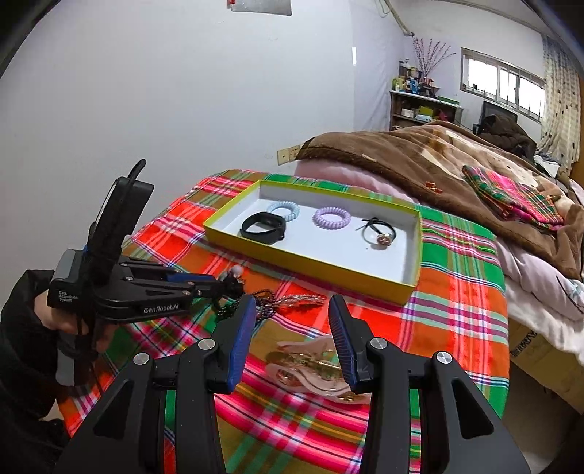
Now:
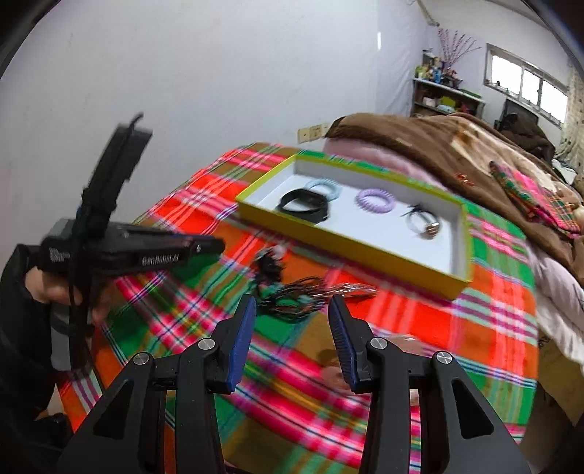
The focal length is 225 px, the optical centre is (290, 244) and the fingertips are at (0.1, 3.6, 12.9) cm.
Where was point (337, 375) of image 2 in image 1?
[278, 373]
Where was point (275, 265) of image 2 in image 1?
[237, 283]
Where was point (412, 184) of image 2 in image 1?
[369, 199]
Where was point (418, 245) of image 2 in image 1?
[369, 256]
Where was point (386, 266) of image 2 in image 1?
[332, 277]
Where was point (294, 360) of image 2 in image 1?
[248, 362]
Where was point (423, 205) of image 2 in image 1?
[380, 218]
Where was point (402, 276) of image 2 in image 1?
[348, 286]
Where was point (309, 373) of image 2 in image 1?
[260, 373]
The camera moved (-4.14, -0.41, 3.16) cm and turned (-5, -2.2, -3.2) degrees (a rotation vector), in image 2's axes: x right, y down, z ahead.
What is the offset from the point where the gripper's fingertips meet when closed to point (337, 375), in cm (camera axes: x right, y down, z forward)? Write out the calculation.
In image 1: (278, 373)
Lens distortion: too large to triangulate
Estimated depth ≈ 13.8 cm
Right of the camera ≈ 3.3 cm
Down from the camera ≈ 9.3 cm
From the fingertips = (right, down, depth) - fingertips = (3.3, 9.3, 13.8) - (0.1, 3.6, 12.9) = (3.2, 5.7, 0.9) cm
Would closing now pinch that exact spot? no
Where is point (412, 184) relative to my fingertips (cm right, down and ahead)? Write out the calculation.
In image 1: (369, 199)
Lens distortion: too large to triangulate
Estimated depth ≈ 27.9 cm
Right of the camera ≈ 17.4 cm
Down from the camera ≈ -8.5 cm
From the fingertips = (right, down, depth) - fingertips = (17.4, -8.5, 27.9) - (0.1, 3.6, 12.9) = (17.3, -12.1, 15.0) cm
Would closing now pinch that exact spot? no
